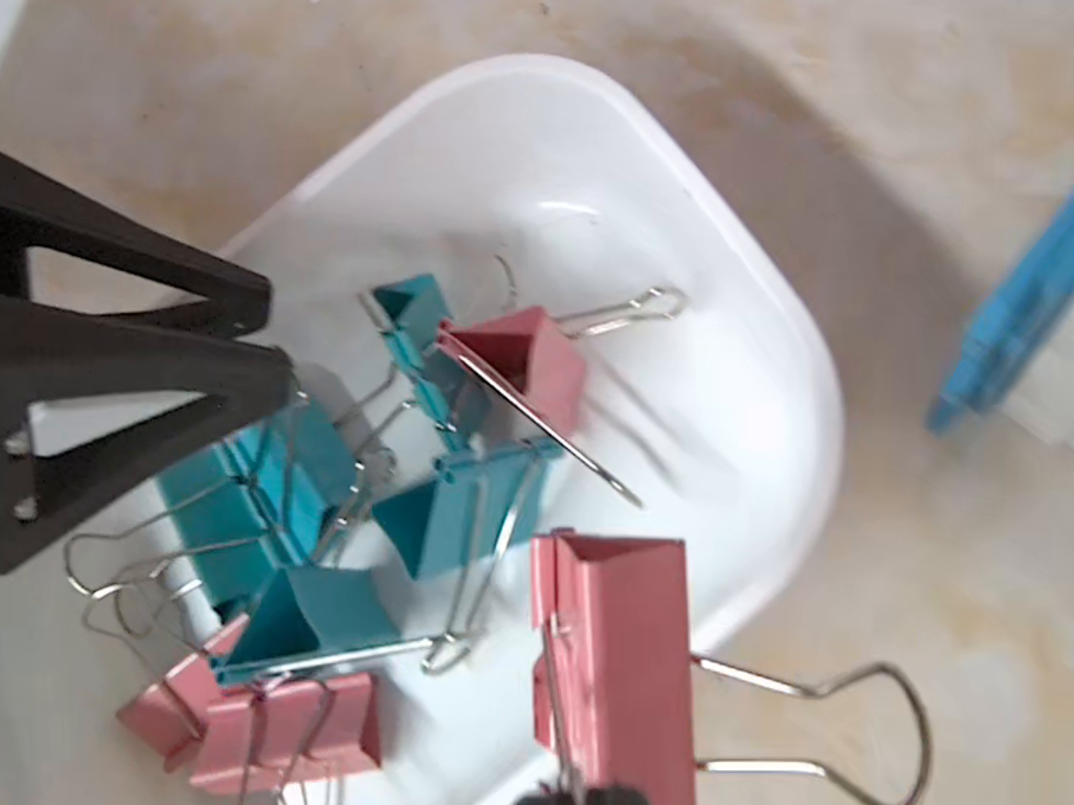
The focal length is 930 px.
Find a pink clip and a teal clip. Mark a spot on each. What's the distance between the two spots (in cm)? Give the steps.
Pink clip: at (316, 740), depth: about 27.2 cm
Teal clip: at (455, 519), depth: about 25.3 cm
Offset in the image plane: about 7.7 cm
Depth offset = 27.2 - 25.3 = 1.9 cm
Distance = sqrt(offset in the image plane^2 + depth offset^2) = sqrt(7.7^2 + 1.9^2) = 7.9 cm
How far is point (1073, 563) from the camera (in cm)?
25.5
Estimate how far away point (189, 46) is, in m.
0.393
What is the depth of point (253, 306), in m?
0.262
